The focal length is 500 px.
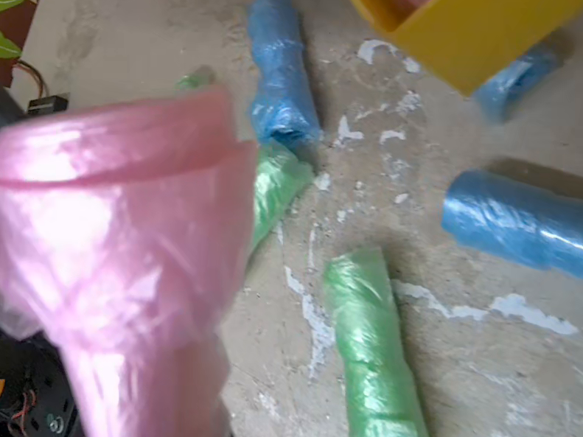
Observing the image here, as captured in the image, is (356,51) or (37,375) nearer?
(356,51)

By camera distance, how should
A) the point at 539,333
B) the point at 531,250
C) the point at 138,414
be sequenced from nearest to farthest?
the point at 138,414 < the point at 531,250 < the point at 539,333

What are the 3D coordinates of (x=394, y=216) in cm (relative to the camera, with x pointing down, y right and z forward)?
(-0.3, 5.9, 34.5)

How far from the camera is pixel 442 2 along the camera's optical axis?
0.440 ft

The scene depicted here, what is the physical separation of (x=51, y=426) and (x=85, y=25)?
1.390ft

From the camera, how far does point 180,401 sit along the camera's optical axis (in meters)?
0.071

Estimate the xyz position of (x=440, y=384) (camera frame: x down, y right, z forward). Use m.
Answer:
(0.082, 0.074, 0.322)

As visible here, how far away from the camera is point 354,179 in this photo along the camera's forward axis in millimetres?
362

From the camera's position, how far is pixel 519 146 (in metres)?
0.319

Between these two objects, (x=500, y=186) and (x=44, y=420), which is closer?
(x=500, y=186)

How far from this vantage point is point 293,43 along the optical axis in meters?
0.375

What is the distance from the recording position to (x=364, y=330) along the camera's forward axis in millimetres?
311

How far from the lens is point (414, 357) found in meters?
0.330

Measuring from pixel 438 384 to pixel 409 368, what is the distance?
0.054ft

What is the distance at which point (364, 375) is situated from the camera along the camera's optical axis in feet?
1.010

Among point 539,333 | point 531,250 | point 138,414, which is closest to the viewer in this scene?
point 138,414

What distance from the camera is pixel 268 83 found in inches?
14.42

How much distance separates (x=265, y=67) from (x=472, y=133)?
14.0cm

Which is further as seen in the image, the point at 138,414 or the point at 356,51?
the point at 356,51

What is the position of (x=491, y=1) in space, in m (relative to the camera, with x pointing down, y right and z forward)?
(-0.053, 0.050, 0.143)

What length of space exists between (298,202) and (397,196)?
0.223ft

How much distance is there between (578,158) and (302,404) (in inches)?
8.08

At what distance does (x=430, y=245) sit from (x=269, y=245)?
109 millimetres
